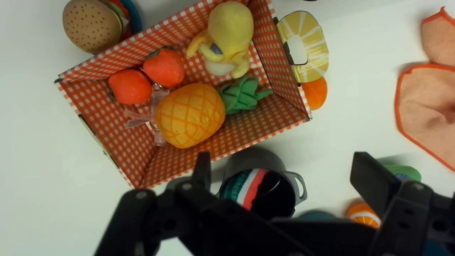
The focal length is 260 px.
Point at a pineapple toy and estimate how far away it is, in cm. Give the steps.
Position in the image: (192, 114)
Edge pixels: (159, 131), (221, 98)
Span in the image = √((221 − 159)² + (131 − 98)²) = 70 px
Real span ≈ 9.3 cm
Distance = focal length × real span / span in the image = 260 × 9.3 / 70 = 34.5 cm
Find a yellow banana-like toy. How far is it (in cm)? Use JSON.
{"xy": [231, 32], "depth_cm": 27.4}
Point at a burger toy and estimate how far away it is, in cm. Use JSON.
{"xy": [91, 25], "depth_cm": 31.0}
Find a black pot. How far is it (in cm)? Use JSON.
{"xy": [253, 159], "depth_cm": 39.5}
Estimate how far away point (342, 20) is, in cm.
37.7
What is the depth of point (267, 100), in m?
0.398
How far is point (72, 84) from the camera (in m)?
0.323
